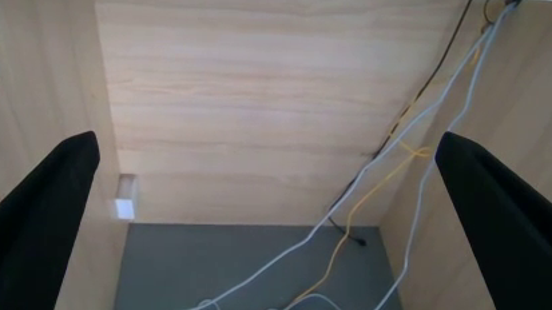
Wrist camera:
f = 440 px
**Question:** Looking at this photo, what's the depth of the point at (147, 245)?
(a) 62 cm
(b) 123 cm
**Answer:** (b)

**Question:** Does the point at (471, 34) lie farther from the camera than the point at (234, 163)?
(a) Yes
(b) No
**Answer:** (b)

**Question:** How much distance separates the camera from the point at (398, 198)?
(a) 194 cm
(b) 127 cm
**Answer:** (b)

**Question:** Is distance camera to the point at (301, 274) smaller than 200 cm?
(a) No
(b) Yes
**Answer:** (b)

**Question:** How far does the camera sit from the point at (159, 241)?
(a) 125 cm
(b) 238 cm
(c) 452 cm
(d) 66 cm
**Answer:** (a)

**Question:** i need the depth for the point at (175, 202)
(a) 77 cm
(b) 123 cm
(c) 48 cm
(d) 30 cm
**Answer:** (b)

